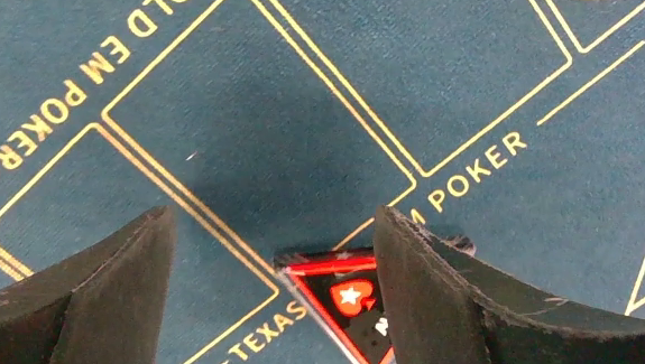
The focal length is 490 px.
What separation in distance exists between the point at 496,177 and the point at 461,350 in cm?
9.9

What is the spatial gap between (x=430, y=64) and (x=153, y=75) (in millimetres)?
86

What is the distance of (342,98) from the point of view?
15.5 centimetres

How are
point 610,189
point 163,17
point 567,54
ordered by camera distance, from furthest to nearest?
point 610,189, point 567,54, point 163,17

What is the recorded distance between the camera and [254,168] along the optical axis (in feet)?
0.526

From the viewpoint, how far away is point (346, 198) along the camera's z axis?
16.9cm

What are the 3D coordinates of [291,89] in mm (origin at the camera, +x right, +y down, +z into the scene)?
(-10, -29, 152)

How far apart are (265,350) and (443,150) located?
0.330 ft

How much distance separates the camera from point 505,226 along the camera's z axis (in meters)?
0.182

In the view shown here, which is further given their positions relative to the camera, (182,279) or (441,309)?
(182,279)

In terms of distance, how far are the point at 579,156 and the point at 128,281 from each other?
0.499 ft

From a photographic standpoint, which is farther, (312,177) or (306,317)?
(306,317)

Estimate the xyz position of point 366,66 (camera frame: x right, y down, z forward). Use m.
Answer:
(0.013, -0.036, 0.152)

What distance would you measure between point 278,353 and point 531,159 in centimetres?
11.7

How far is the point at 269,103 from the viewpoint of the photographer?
15.3 cm

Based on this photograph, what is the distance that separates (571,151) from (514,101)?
2.9 centimetres

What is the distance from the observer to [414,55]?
15.3 centimetres

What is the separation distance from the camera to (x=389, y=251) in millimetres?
136

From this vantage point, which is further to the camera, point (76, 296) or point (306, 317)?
point (306, 317)

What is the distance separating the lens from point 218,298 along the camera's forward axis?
0.584ft

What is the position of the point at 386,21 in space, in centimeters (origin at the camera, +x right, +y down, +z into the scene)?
(1.9, -4.9, 14.8)

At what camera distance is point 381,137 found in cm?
16.2

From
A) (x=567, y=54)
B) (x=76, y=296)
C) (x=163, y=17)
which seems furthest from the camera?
(x=567, y=54)
